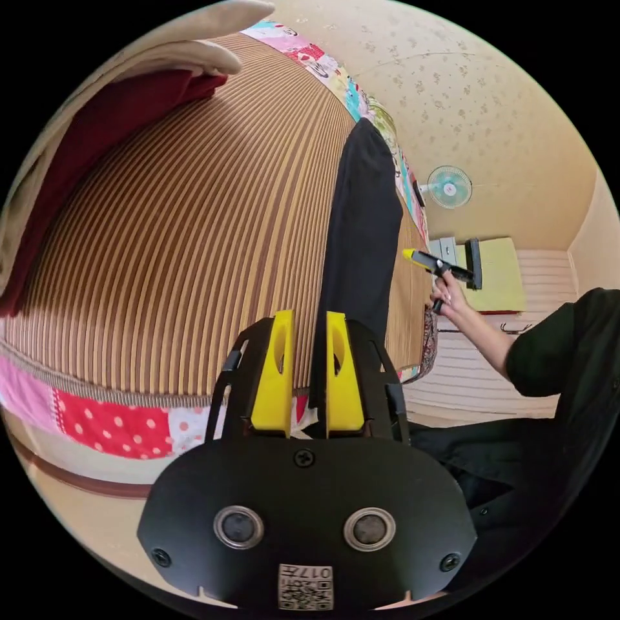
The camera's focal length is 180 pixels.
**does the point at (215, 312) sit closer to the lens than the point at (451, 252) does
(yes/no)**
yes

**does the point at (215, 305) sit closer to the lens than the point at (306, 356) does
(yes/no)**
yes

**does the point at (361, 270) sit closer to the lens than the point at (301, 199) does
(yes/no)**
no

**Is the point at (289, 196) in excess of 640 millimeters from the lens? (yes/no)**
no

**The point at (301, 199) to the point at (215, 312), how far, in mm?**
The distance is about 246 millimeters.

